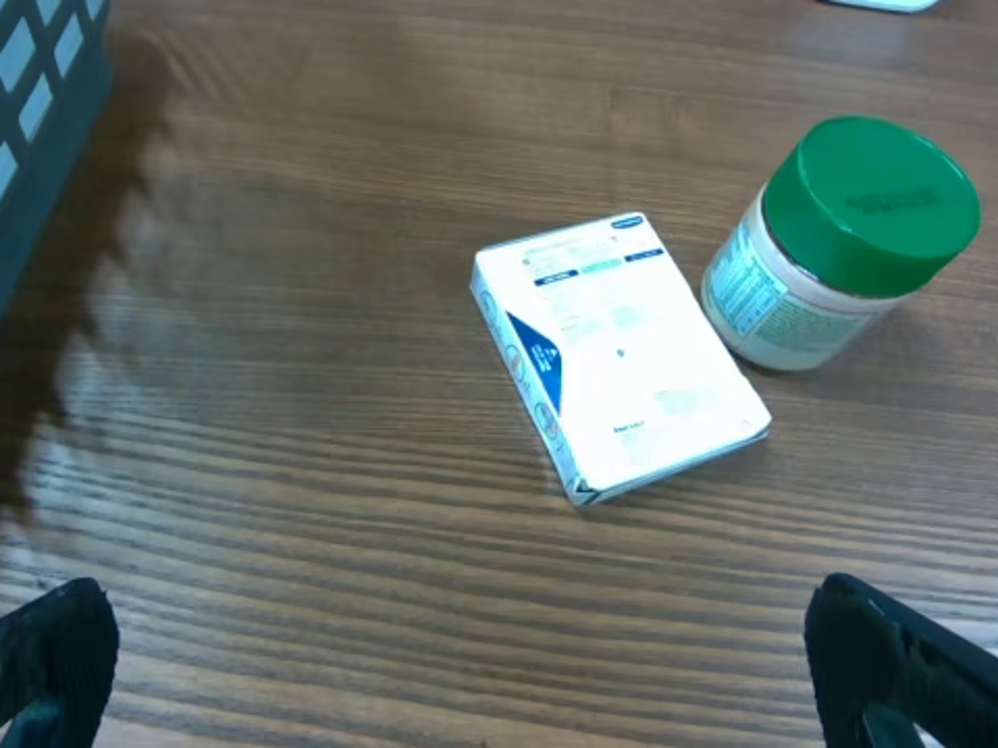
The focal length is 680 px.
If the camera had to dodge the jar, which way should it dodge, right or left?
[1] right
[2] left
[2]
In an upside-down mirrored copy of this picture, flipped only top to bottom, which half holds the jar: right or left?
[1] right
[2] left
[1]
